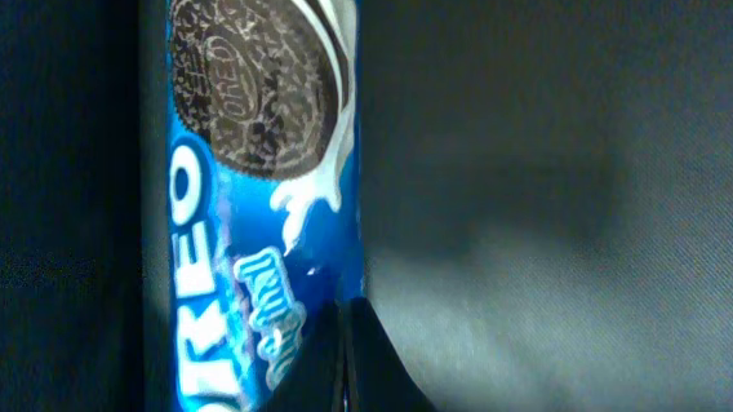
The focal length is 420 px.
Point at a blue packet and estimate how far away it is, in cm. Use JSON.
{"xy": [261, 30], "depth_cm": 8.0}
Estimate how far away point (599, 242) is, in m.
0.12
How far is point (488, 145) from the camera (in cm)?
12.1
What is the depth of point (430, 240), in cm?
12.4
